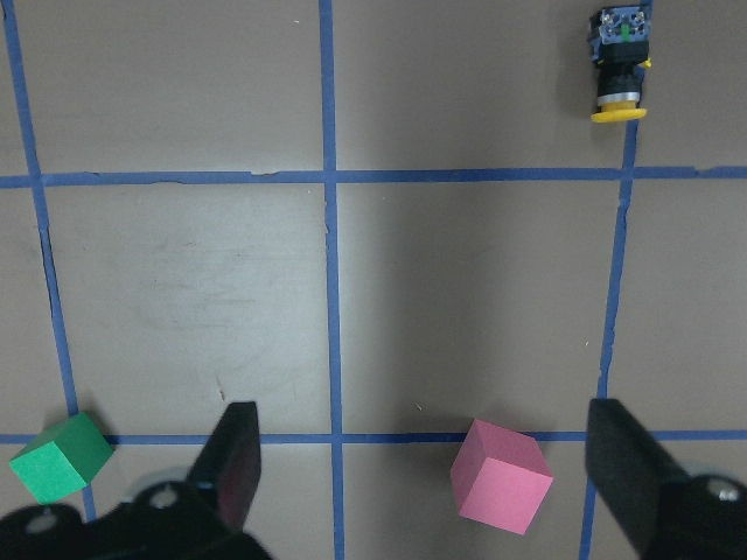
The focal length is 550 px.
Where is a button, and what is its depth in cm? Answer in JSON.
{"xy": [619, 60], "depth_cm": 38.5}
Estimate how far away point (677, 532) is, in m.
0.083
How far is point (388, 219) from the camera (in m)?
0.443
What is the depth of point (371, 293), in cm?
45.9
